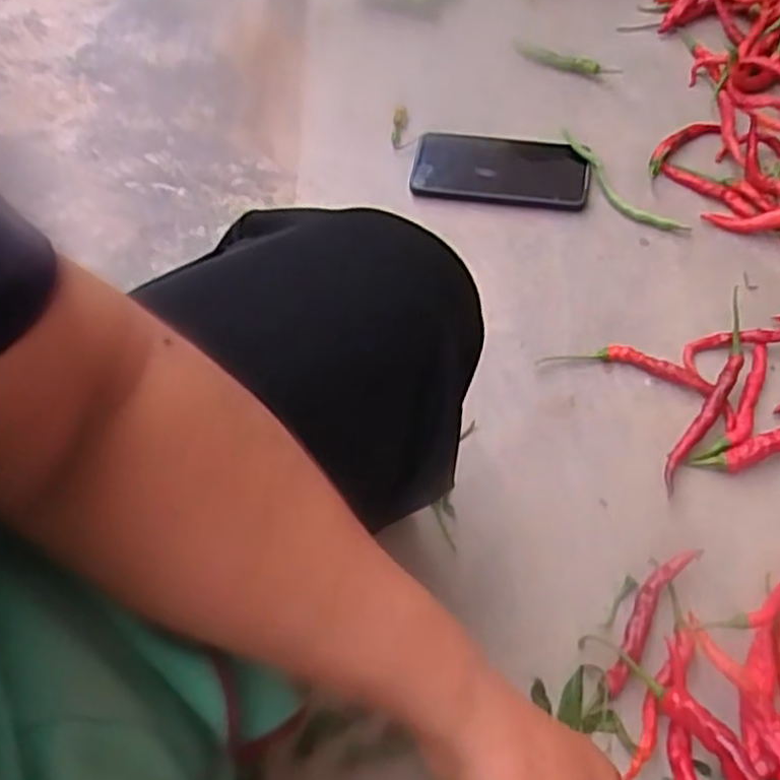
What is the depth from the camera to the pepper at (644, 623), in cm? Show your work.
Opposite edges: (690, 550), (609, 696)
Real span across the view ≈ 10.8 cm
Span in the image = √((690 − 609)² + (696 − 550)²) = 167 px
Focal length ≈ 790 px
Distance = focal length × real span / span in the image = 790 × 10.8 / 167 = 51.1 cm
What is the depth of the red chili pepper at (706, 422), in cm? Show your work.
Opposite edges: (743, 354), (664, 483)
Real span across the view ≈ 11.2 cm
Span in the image = √((743 − 664)² + (483 − 354)²) = 151 px
Distance = focal length × real span / span in the image = 790 × 11.2 / 151 = 58.6 cm
